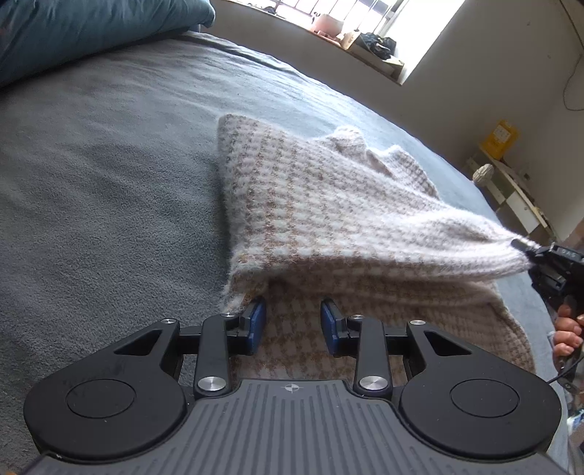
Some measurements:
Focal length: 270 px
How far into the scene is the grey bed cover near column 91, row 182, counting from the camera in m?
Around 0.169 metres.
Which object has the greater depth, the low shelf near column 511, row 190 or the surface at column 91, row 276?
The low shelf near column 511, row 190, it's more distant.
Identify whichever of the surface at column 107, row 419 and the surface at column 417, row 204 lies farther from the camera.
The surface at column 417, row 204.
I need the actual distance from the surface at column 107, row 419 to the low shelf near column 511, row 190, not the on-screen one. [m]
About 1.871 metres.
